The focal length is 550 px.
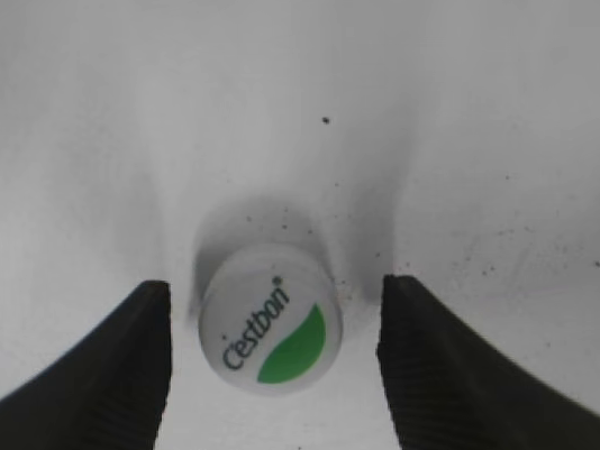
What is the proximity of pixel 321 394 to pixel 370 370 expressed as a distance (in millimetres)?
12

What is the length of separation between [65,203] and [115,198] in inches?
0.42

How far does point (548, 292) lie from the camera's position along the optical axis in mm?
121

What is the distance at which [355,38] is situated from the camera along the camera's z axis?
0.105 meters

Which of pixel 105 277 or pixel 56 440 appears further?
pixel 105 277

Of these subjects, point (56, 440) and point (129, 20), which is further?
point (129, 20)

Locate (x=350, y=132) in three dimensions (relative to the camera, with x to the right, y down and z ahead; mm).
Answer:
(10, -19, 110)

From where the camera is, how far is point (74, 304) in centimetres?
12.2

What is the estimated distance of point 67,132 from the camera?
0.111 metres

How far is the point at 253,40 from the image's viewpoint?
0.105 metres

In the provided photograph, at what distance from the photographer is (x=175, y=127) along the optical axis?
0.361 feet

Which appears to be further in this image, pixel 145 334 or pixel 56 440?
pixel 145 334

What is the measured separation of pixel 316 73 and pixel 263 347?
0.184 ft

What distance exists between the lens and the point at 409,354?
10.1 cm

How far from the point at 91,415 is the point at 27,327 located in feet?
0.198

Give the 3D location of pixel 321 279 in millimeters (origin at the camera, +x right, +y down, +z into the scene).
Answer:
(4, 11, 113)

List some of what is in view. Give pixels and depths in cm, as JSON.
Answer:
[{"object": "cap", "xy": [272, 333], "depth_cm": 11.3}]

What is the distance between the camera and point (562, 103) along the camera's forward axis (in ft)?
0.356
